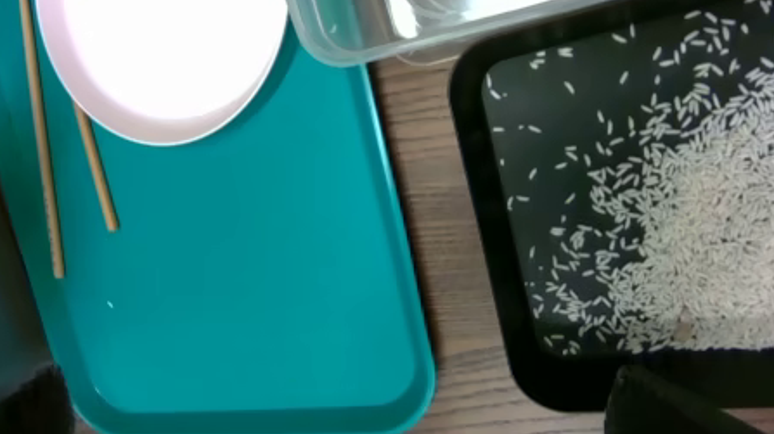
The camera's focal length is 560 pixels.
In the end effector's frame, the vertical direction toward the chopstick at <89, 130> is down.
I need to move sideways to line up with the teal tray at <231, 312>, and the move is 7.4 centimeters left.
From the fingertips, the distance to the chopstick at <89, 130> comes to 35.8 centimeters.
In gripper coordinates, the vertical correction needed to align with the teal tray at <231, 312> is 16.5 centimeters down.
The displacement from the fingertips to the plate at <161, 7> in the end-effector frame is 11.3 centimeters left, 2.9 centimeters up and 30.0 centimeters forward.
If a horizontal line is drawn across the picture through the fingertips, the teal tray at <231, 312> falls above it.
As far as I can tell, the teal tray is 38.5 centimeters from the camera.
